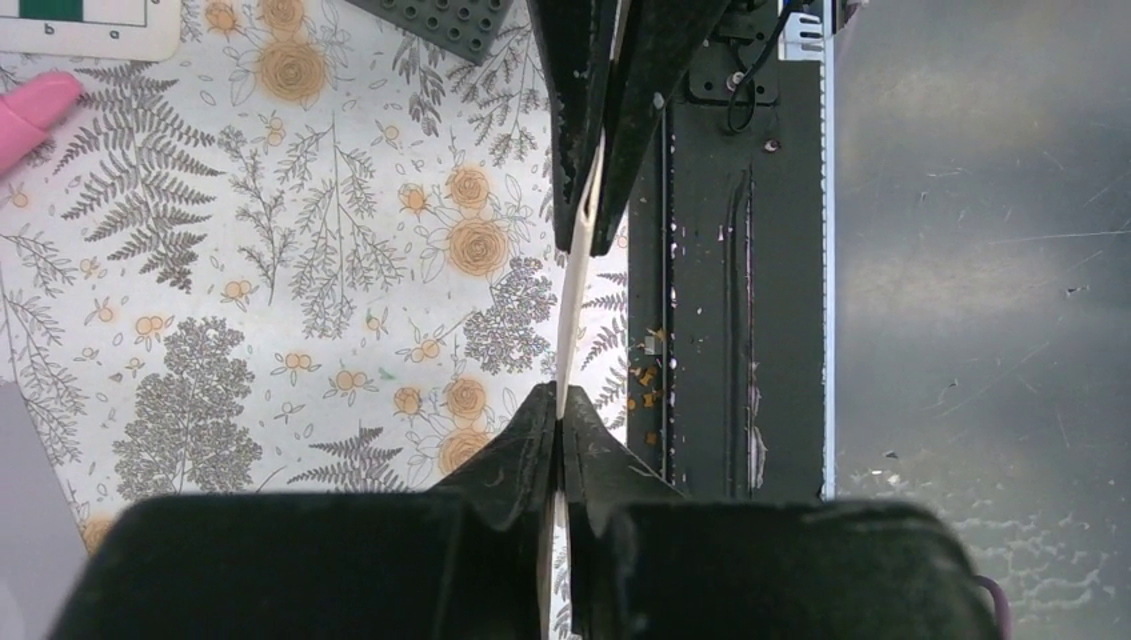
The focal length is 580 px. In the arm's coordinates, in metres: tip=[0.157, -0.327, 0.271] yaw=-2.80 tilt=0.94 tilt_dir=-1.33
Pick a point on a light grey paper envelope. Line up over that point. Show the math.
Light grey paper envelope: pixel (40, 543)
Spot straight below the gripper: (515, 373)
Offset right in the picture: about -0.302 m
Offset up in the picture: about -0.107 m
Picture right, in the arm's axes = (cos(yaw), sin(yaw)) = (cos(-2.80), sin(-2.80)) = (-0.942, -0.335)
Picture up, in the arm's axes = (-sin(yaw), cos(yaw)) = (0.335, -0.942)
Move = offset right * picture right + offset up * picture up = -0.302 * (-0.942, -0.335) + (-0.107) * (0.335, -0.942) = (0.249, 0.202) m
Target = tip + move = (0.157, -0.327) + (0.249, 0.202) = (0.406, -0.125) m
Length of the move = sqrt(0.249^2 + 0.202^2) = 0.321 m
Lined up to begin with (within 0.02 m)? 0.321 >= 0.02, so no
